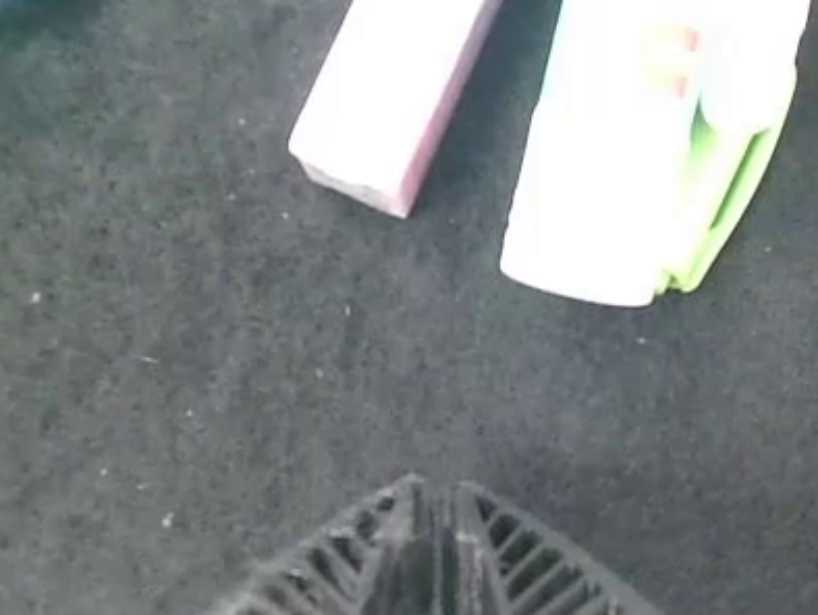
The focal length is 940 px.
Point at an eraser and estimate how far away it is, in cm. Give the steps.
Pixel: (426, 36)
Opposite edges: (352, 2), (476, 56)
Apparent size = √((476 − 352)² + (56 − 2)²) = 135 px
Actual size ≈ 2.0 cm
Depth = focal length × actual size ÷ apparent size = 940 × 2.0 ÷ 135 = 13.9 cm
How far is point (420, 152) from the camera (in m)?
0.141
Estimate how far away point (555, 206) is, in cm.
12.7
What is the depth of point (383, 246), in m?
0.147
